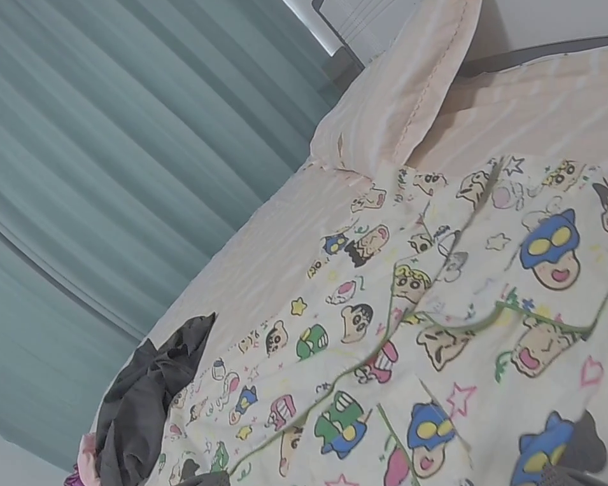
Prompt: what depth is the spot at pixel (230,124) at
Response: 159.0 centimetres, roughly.

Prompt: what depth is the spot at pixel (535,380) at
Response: 13.7 centimetres, roughly.

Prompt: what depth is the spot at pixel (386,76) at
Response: 56.2 centimetres, roughly.

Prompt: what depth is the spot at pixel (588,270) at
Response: 15.0 centimetres, roughly.

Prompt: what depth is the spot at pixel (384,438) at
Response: 19.2 centimetres, roughly.

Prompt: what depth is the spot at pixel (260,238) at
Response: 96.8 centimetres, roughly.

